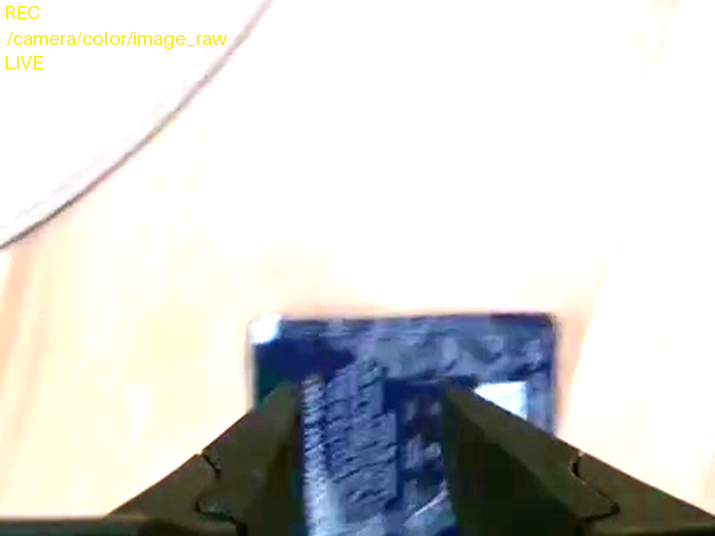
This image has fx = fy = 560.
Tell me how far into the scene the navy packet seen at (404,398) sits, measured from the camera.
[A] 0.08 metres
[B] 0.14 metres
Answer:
B
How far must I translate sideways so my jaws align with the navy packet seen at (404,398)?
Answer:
0.01 metres to the right
